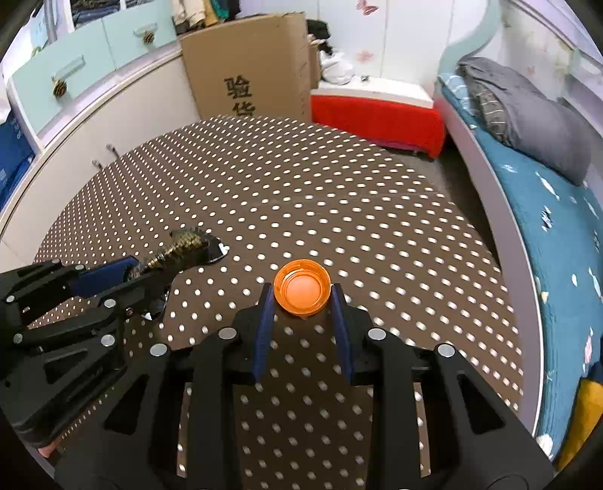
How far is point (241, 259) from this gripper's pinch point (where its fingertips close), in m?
0.048

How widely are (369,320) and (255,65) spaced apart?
875 millimetres

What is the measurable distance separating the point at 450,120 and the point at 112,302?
142.7 cm

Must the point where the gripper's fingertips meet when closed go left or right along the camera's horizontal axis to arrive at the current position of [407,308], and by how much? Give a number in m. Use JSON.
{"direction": "right", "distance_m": 0.059}

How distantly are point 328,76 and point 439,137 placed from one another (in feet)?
2.310

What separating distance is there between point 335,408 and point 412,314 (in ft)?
0.221

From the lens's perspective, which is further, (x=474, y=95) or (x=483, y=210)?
(x=483, y=210)

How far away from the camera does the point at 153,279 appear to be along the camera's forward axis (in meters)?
0.119

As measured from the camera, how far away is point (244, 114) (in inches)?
32.87

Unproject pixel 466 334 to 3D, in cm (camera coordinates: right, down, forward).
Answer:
(9.8, 6.1, 10.4)

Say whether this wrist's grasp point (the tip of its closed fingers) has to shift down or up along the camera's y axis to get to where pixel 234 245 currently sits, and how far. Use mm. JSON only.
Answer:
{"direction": "up", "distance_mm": 28}

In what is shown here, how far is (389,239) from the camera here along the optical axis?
146 millimetres

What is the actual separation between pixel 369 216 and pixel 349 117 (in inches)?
45.04

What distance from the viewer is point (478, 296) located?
0.116 meters

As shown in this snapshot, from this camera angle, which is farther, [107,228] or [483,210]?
[483,210]

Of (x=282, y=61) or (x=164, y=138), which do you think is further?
(x=282, y=61)

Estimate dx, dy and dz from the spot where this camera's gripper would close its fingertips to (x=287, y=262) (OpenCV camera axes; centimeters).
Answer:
(-1.1, -1.8, 1.3)

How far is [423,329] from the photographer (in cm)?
11.1

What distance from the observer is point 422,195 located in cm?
16.7

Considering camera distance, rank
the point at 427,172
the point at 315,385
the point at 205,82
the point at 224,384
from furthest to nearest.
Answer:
the point at 427,172
the point at 205,82
the point at 315,385
the point at 224,384

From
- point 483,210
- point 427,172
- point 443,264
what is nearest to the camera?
point 443,264

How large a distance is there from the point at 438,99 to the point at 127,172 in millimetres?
1585

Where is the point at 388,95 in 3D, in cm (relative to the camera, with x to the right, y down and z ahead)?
(44.8, -71.6, 101.0)

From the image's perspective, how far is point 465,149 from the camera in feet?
2.763

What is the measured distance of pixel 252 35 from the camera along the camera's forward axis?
0.557m

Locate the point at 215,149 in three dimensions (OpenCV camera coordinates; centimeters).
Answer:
(-9.3, -8.7, 22.2)

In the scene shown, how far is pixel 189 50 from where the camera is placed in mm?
595
